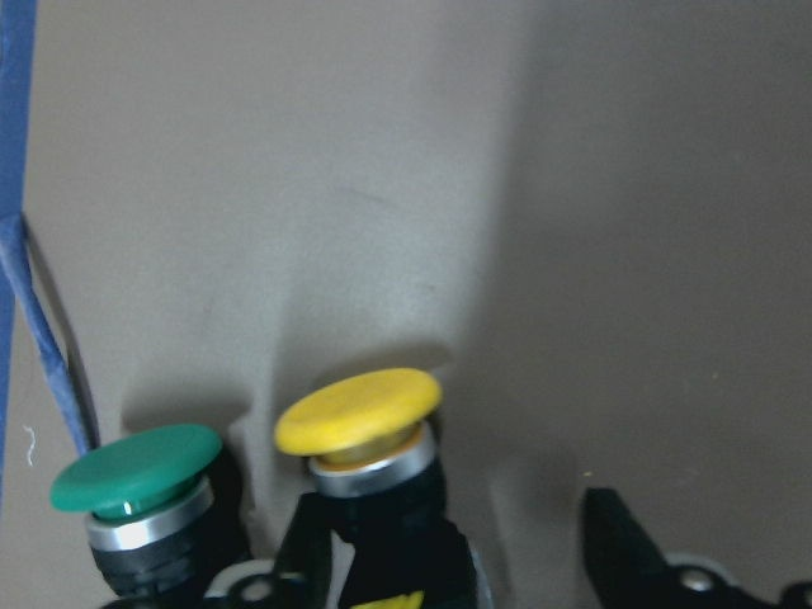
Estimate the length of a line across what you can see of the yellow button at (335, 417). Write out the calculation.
Real span ≈ 3.9 cm
Edges: (276, 438), (438, 383)
Span in the image = sqrt((438 - 276)^2 + (438 - 383)^2) = 171 px
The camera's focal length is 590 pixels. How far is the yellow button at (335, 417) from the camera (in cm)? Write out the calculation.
Depth = focal length * real span / span in the image = 590 * 3.9 / 171 = 13.5 cm
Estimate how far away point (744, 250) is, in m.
0.140
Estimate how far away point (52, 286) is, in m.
0.159
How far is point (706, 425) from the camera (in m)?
0.148
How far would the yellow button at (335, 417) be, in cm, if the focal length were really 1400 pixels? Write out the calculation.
Depth = focal length * real span / span in the image = 1400 * 3.9 / 171 = 31.9 cm
